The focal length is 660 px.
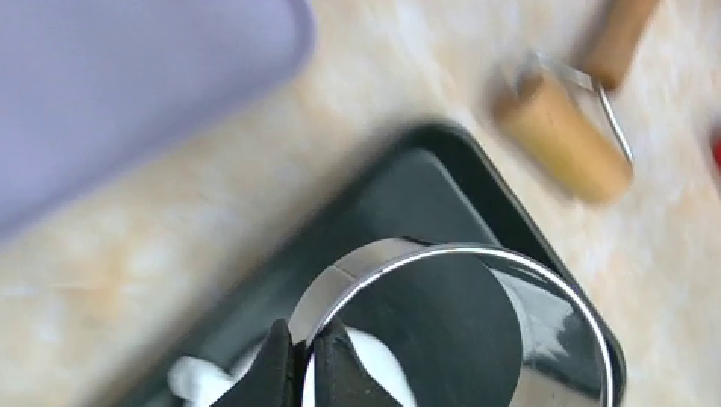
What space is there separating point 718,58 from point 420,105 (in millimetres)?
297

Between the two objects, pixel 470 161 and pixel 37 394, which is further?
pixel 470 161

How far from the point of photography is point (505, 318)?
16.8cm

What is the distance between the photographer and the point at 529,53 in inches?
18.33

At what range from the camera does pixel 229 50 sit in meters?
0.358

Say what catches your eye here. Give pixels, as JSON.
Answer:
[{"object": "shiny metal ring cutter", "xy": [552, 324]}]

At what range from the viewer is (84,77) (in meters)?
0.321

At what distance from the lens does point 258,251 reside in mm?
358

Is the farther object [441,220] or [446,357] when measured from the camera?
[441,220]

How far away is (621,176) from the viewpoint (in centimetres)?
43.9

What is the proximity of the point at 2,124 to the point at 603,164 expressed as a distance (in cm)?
35.1

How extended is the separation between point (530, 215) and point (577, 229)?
4.3 centimetres

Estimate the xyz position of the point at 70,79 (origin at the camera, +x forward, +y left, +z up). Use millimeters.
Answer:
(318, 144, 61)

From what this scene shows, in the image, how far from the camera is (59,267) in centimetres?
30.9

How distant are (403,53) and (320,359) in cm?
32.2

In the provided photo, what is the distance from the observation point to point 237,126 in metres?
0.360

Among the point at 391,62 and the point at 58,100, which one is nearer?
the point at 58,100

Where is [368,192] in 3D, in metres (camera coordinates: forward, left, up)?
(0.393, -0.004, 0.006)
